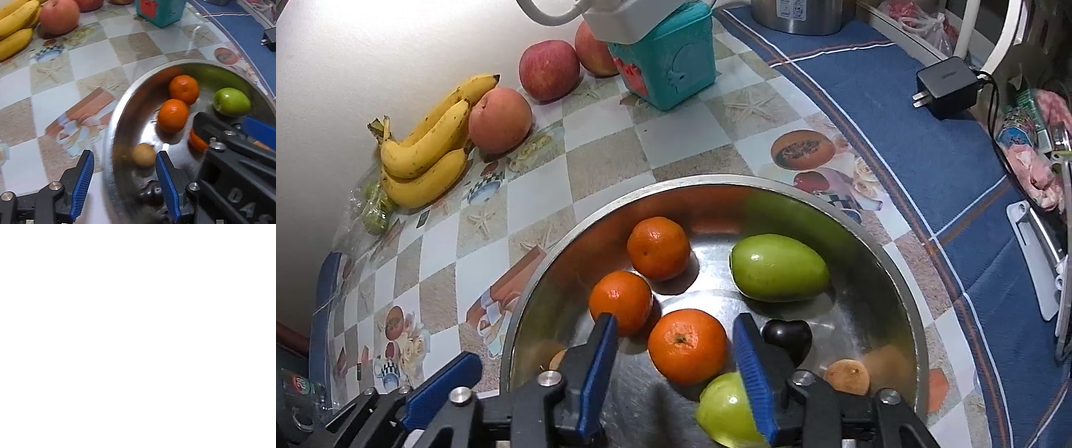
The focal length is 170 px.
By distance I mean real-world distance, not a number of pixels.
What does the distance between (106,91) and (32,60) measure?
0.142m

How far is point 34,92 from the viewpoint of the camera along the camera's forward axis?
0.198 m

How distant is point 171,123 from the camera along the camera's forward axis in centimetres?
16.8

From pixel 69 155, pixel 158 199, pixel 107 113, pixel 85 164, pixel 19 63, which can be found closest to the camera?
pixel 85 164

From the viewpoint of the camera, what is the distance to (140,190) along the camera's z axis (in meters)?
0.156

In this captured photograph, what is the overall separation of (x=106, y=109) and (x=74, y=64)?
88 mm

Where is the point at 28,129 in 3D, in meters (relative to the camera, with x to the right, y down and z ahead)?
(-0.136, 0.023, 0.178)

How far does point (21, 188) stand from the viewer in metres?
0.148

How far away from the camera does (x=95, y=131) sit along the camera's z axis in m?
0.185

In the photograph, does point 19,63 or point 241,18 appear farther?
point 241,18

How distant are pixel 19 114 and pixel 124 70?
156 mm

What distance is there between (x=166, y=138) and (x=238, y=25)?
1.099 ft

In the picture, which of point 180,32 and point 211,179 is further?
point 180,32

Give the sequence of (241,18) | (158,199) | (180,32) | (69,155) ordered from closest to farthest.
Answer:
(158,199) → (69,155) → (180,32) → (241,18)

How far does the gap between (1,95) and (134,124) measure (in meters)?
0.206

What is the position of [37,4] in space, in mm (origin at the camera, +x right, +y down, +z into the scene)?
(-170, -190, 211)

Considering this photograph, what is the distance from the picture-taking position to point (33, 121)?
183 mm

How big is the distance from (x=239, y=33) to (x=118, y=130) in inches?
13.28

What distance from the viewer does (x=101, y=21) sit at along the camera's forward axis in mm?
270

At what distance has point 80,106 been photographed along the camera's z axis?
0.643 ft

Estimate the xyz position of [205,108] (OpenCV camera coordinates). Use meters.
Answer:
(0.089, -0.004, 0.208)

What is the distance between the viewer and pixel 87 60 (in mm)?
226

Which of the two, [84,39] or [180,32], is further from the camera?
[180,32]
